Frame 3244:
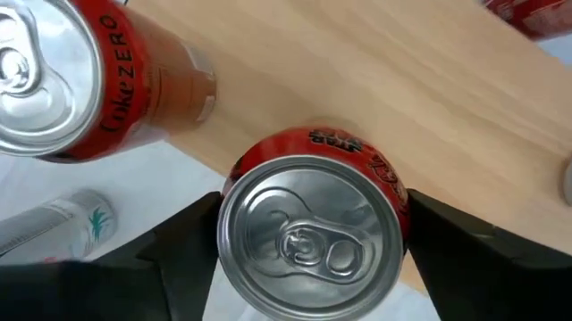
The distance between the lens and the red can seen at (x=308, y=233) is 88 millimetres.
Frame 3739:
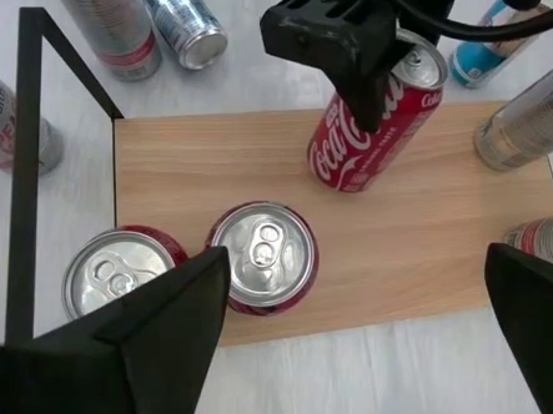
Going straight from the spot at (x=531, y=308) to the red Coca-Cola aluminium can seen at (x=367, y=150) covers 197 millimetres.
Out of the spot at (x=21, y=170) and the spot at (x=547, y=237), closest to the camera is the spot at (x=21, y=170).
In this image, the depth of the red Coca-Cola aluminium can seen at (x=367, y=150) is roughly 270 millimetres.
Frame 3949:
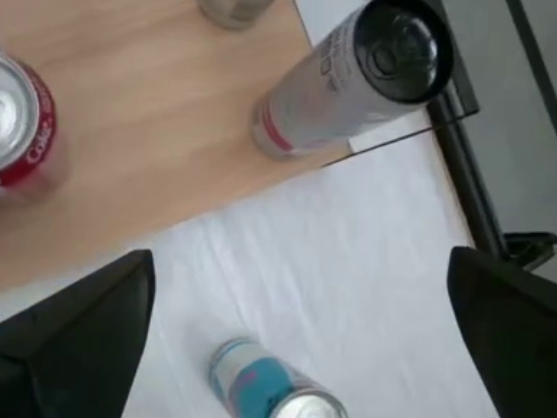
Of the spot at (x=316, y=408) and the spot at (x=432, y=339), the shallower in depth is the spot at (x=316, y=408).
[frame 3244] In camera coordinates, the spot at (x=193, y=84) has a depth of 156 millimetres.
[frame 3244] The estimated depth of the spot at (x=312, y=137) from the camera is 93 millimetres.
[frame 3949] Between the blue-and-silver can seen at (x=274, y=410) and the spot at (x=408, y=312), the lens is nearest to the blue-and-silver can seen at (x=274, y=410).
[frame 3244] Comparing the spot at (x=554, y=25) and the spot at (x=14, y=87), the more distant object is the spot at (x=554, y=25).
